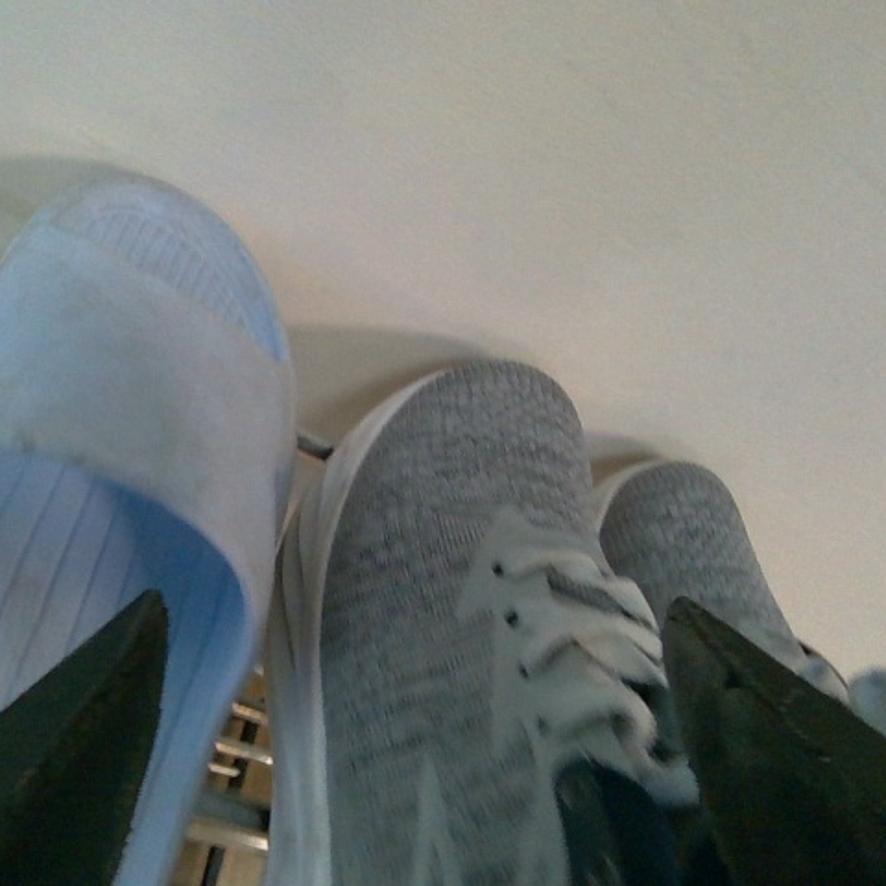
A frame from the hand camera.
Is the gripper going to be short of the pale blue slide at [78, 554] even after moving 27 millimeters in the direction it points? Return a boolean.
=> true
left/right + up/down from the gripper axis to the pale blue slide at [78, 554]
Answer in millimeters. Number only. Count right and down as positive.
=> (-66, 25)
